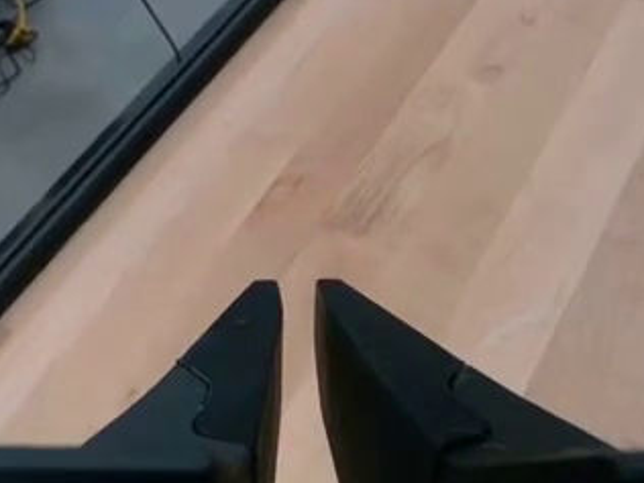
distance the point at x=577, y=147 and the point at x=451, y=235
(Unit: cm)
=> Around 8.9 centimetres, point to point.
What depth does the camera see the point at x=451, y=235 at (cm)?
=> It's roughly 37.3 centimetres from the lens.
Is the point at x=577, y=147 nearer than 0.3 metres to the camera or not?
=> no
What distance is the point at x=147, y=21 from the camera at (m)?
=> Around 2.272 metres.
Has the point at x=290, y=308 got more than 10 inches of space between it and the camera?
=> yes
